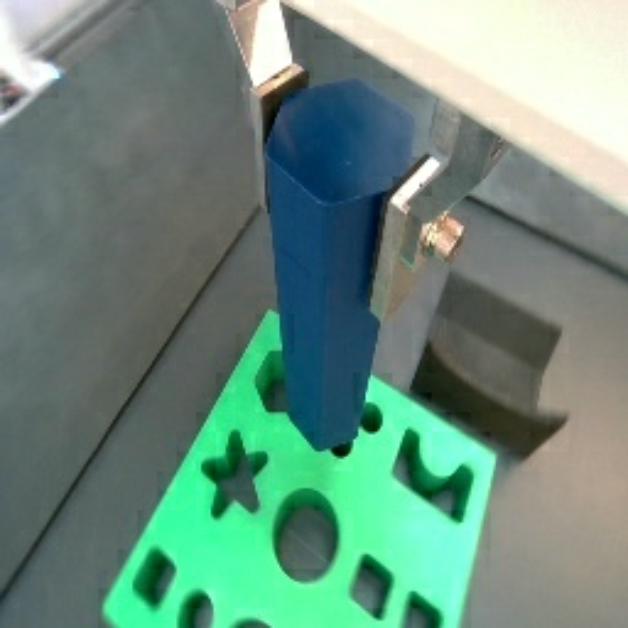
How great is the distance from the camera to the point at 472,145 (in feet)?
0.327

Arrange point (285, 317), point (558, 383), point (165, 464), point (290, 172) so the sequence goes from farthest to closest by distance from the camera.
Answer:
1. point (558, 383)
2. point (165, 464)
3. point (285, 317)
4. point (290, 172)

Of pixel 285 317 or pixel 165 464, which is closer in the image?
pixel 285 317

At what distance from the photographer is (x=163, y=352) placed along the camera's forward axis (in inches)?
16.93

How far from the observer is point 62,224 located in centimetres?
35.3

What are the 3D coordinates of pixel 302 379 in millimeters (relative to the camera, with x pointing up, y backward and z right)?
(-25, -206, -2)

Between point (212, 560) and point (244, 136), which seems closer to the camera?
point (212, 560)

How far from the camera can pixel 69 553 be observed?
1.128 feet

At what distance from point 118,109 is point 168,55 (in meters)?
0.078

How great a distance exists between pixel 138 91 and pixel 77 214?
0.389 feet

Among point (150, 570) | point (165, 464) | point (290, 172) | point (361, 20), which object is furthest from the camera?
point (165, 464)

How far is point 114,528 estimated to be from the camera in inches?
13.86

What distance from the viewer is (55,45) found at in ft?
2.360

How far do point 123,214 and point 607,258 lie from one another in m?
0.565

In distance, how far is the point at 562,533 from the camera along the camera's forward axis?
1.140 ft

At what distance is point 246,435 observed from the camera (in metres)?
0.337

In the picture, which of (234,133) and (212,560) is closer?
(212,560)

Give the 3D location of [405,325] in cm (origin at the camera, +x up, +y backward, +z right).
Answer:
(-0.7, -44.0, 11.4)

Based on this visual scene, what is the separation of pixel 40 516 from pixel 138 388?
0.119m

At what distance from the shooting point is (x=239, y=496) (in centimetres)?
36.0

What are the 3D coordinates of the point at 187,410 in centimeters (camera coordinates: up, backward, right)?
(-7.4, -40.0, -12.4)

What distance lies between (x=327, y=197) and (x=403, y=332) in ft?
1.085

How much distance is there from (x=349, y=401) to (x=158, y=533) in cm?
19.2
